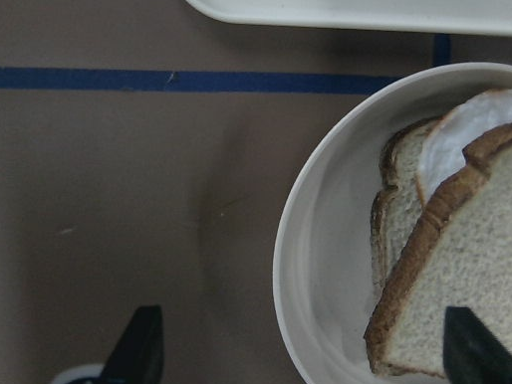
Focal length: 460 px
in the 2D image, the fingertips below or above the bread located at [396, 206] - Below
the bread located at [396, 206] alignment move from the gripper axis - Right by 0.053 m, up by 0.023 m
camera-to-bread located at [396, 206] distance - 0.228 m
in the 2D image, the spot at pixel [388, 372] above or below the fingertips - Below
